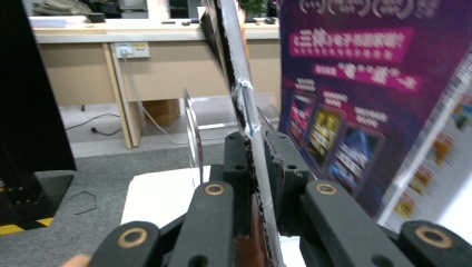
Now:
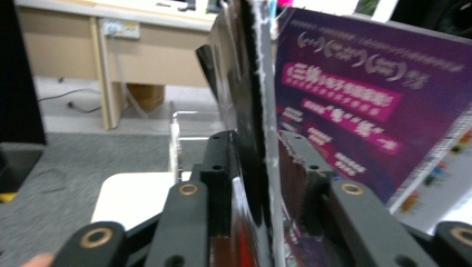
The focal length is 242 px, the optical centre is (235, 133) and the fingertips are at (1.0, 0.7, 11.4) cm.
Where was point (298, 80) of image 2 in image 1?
[306, 48]
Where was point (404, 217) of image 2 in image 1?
[440, 169]
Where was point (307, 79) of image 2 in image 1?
[314, 44]
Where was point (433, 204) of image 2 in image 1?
[468, 152]
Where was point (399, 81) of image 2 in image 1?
[410, 15]
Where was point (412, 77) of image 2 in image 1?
[422, 7]
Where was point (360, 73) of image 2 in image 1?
[365, 21]
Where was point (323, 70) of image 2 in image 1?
[327, 30]
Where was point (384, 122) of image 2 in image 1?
[400, 62]
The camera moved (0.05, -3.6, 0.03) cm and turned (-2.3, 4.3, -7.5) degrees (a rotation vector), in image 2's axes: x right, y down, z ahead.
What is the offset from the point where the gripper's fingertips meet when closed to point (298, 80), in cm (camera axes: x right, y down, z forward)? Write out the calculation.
Same point in image 1: (306, 48)
Lens distortion: small
Without the rotation = (306, 48) rotated by (2.3, -4.3, 7.5) degrees = (299, 48)
Shift in y = 48 - 80 = -32 px
Pixels from centre = 48 - 133 = -85 px
Depth = (focal length × move down - pixels from centre × move ahead) / shift = (242 × (-3.6) - (-85) × 0.03) / (-32) = (-871.2 - (-2.55)) / (-32) = -868.65 / (-32) = 27.1 cm
Right of the camera = (x - centre x) × depth / focal length = (298 - 235) × 27.1 / 242 = 7.1 cm
Down from the camera = (y - centre y) × depth / focal length = (80 - 133) × 27.1 / 242 = -5.9 cm
From the fingertips = (right, down, depth) - fingertips = (7.1, -5.9, 27.1) - (1.0, 0.7, 11.4) = (6.1, -6.6, 15.7) cm
Would the fingertips close on that exact spot? no
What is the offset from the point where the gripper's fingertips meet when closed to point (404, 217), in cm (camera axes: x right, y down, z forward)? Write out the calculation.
Same point in image 1: (440, 169)
Lens distortion: small
Without the rotation = (440, 169) rotated by (2.3, -4.3, 7.5) degrees = (404, 181)
Shift in y = 181 - 217 = -36 px
Pixels from centre = 181 - 133 = 48 px
Depth = (focal length × move down - pixels from centre × move ahead) / shift = (242 × (-3.6) - 48 × 0.03) / (-36) = (-871.2 - 1.44) / (-36) = -872.64 / (-36) = 24.2 cm
Right of the camera ≈ 17.1 cm
Down from the camera ≈ 8.5 cm
From the fingertips = (right, down, depth) - fingertips = (17.1, 8.5, 24.2) - (1.0, 0.7, 11.4) = (16.1, 7.8, 12.8) cm
Would the fingertips close on that exact spot? no
